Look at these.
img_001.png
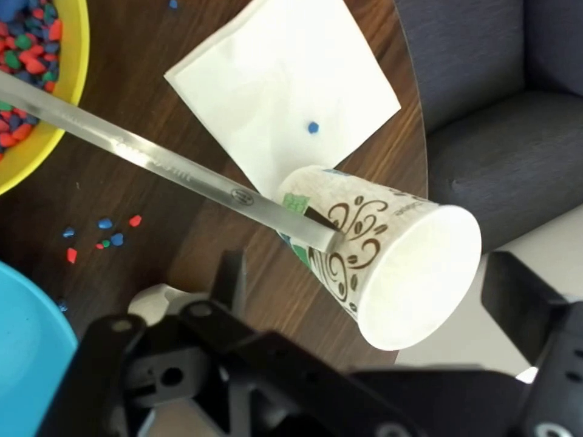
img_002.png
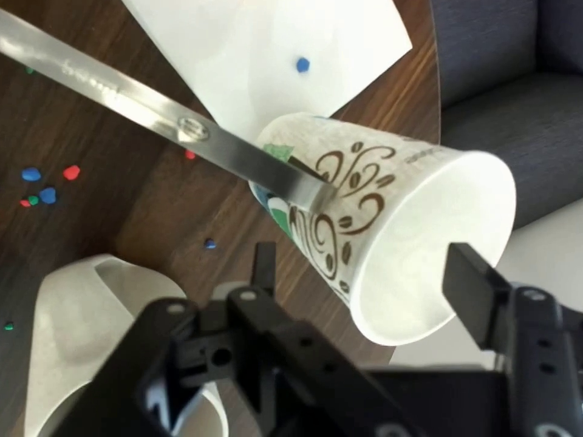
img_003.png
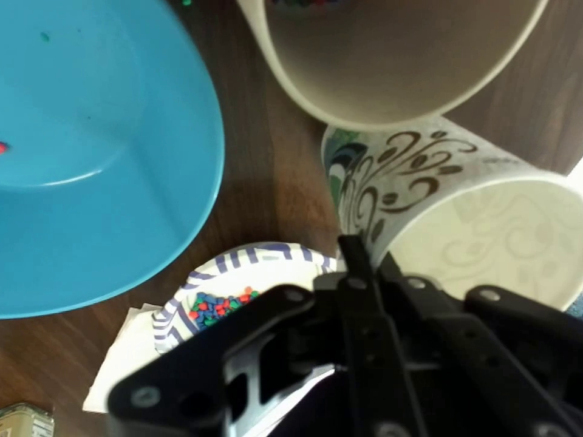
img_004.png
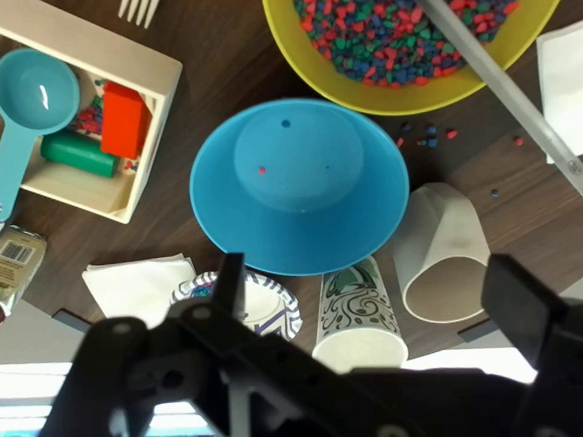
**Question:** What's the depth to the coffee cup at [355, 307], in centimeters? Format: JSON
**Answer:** {"result_cm": 41.2}

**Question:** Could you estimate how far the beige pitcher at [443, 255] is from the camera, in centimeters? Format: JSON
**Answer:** {"result_cm": 35.5}

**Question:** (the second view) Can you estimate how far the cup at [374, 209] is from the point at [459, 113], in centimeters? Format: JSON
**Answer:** {"result_cm": 105.0}

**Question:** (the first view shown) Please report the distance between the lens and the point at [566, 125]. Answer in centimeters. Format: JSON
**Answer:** {"result_cm": 112.7}

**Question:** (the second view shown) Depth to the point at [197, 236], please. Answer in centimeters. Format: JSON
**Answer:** {"result_cm": 26.6}

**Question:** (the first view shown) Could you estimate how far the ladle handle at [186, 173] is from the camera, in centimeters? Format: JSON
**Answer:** {"result_cm": 20.6}

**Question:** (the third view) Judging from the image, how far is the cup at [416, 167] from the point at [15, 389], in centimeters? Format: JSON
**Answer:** {"result_cm": 36.8}

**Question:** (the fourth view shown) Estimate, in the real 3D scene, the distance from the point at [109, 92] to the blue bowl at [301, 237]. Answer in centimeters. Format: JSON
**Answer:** {"result_cm": 21.1}

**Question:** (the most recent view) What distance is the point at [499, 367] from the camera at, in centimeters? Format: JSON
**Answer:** {"result_cm": 90.5}

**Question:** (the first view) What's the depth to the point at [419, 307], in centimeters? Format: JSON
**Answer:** {"result_cm": 23.7}

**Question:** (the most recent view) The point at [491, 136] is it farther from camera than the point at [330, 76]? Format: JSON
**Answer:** {"result": true}

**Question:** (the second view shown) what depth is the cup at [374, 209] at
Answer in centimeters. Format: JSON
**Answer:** {"result_cm": 15.7}

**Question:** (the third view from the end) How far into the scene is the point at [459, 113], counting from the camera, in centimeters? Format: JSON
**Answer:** {"result_cm": 110.1}

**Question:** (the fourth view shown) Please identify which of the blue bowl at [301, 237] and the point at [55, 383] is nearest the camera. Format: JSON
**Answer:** {"result": "blue bowl at [301, 237]"}

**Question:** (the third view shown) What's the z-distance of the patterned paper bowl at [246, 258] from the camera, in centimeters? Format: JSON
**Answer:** {"result_cm": 25.9}

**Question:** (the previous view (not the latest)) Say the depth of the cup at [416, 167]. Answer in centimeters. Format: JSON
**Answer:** {"result_cm": 14.8}

